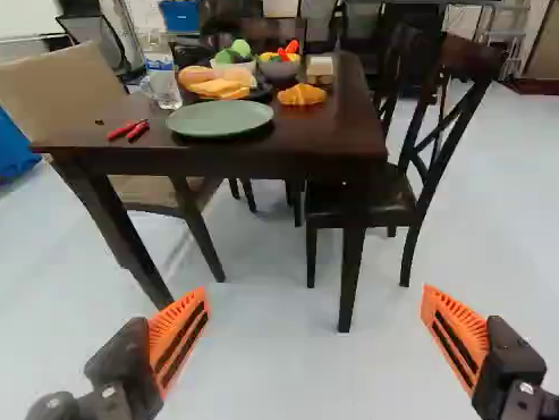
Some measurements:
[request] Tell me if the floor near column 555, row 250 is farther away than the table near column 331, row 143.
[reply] yes
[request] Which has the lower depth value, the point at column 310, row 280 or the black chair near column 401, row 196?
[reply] The black chair near column 401, row 196 sits closer.
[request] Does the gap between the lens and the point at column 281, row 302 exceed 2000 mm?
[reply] no
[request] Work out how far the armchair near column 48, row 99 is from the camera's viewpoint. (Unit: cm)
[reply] About 100.2 cm.
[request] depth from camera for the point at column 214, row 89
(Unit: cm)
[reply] Depth: 83.5 cm.
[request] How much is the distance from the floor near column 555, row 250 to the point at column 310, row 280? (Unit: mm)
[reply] Just about 1192 mm.
